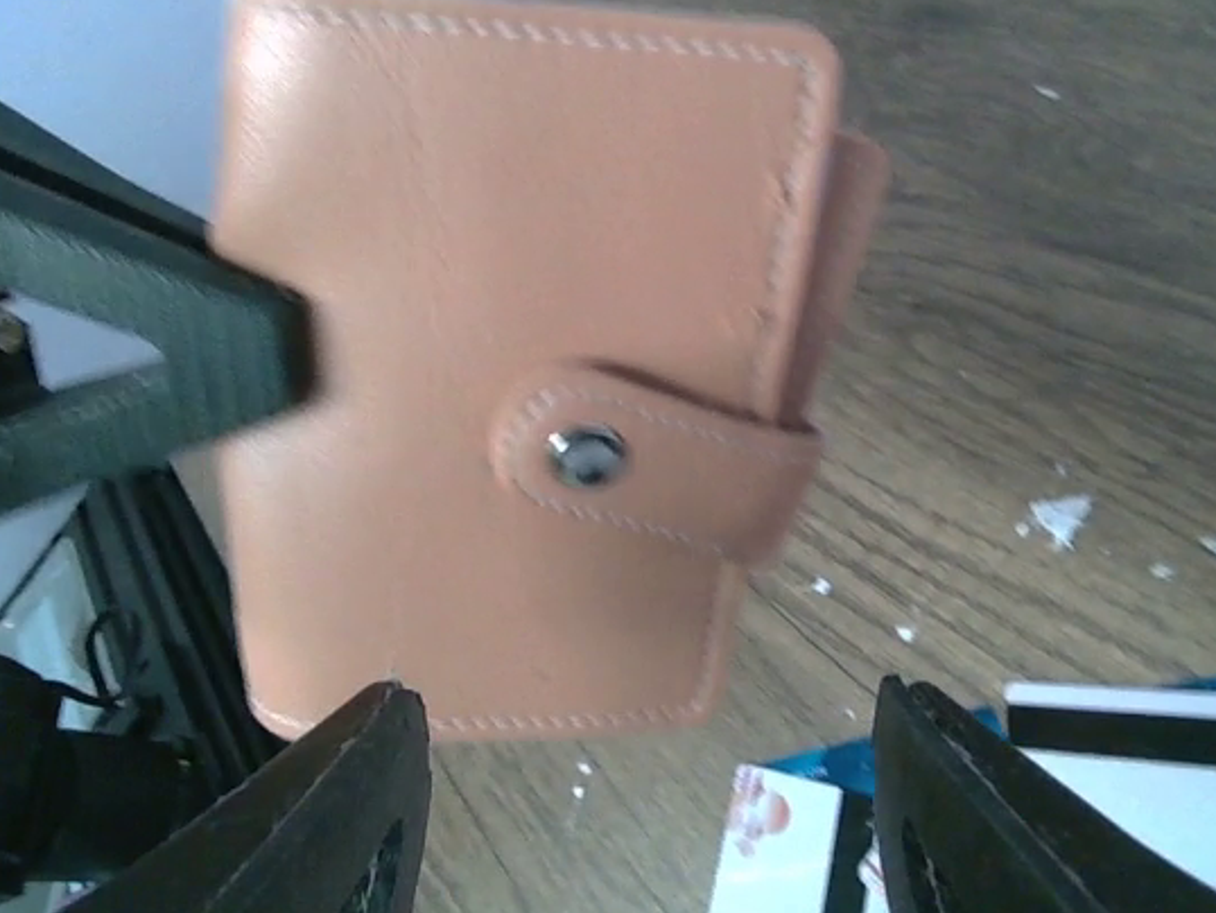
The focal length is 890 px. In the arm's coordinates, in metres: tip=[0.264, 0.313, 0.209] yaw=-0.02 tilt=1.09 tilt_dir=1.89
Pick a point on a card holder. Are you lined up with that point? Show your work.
Card holder: pixel (572, 229)
Spot straight below the gripper: (1032, 865)
Error right in the picture ≈ 0.005 m (measured parallel to the ground, though from here the point appears left of the landing spot)
Error up in the picture ≈ 0.050 m
Picture right, in the arm's axes = (cos(yaw), sin(yaw)) = (cos(-0.02), sin(-0.02)) = (1.000, -0.020)
Picture up, in the arm's axes = (-sin(yaw), cos(yaw)) = (0.020, 1.000)
Move = error right · picture right + error up · picture up = 0.005 · (1.000, -0.020) + 0.050 · (0.020, 1.000) = (0.006, 0.050) m
New position = tip + move = (0.264, 0.313) + (0.006, 0.050) = (0.270, 0.363) m
Length of the move = √(0.006² + 0.050²) = 0.050 m
Lined up (within 0.02 m)? 0.050 ≥ 0.02, so no
